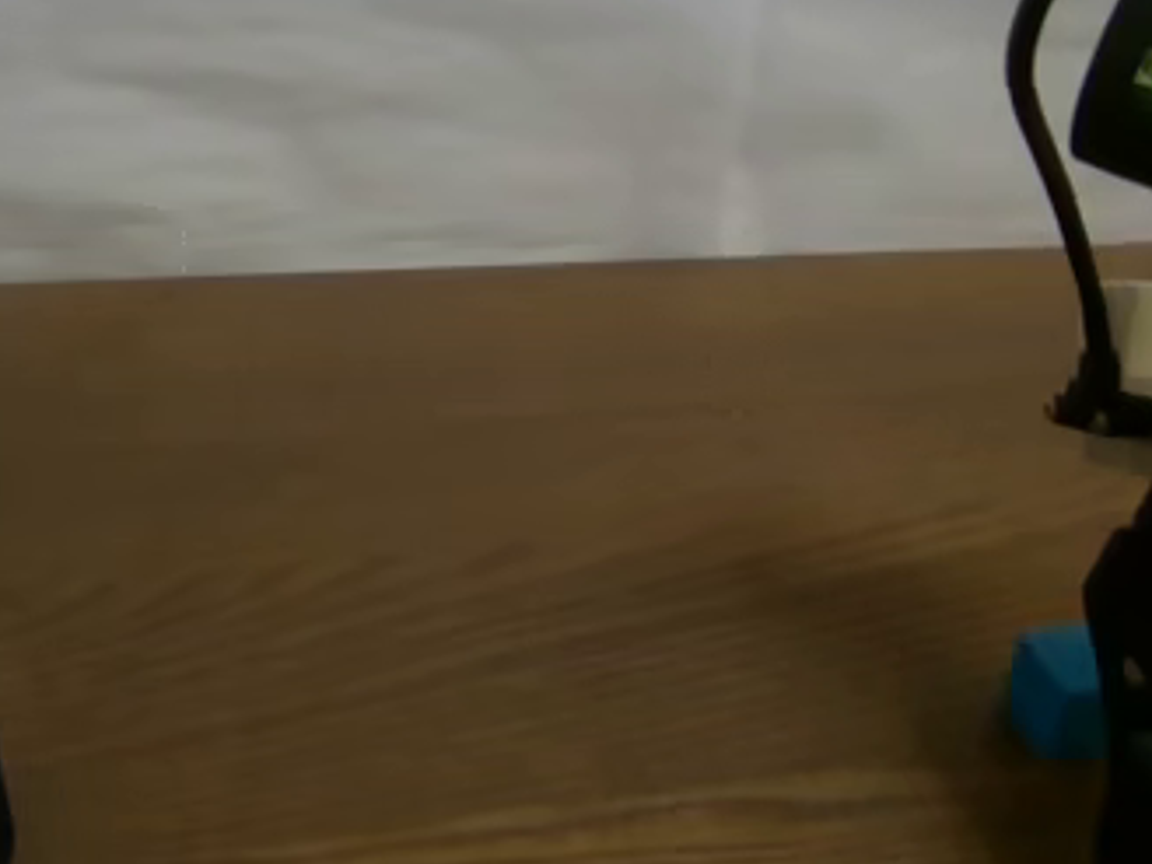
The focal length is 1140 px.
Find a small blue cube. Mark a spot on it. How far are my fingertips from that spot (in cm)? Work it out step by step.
Where the fingertips would meet: pixel (541, 803), depth ≈ 9.6 cm
Small blue cube: pixel (1059, 676), depth ≈ 33.9 cm
Ahead = object depth - fingertip depth = 33.9 - 9.6 = 24.3 cm
Right of the fingertips ≈ 15.6 cm
Down from the fingertips ≈ 5.2 cm
Straight-line distance = √(ahead² + right² + down²) = √(24.3² + 15.6² + 5.2²) = 29.3 cm
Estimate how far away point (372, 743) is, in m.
0.34
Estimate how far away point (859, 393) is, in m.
0.55
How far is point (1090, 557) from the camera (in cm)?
43.7
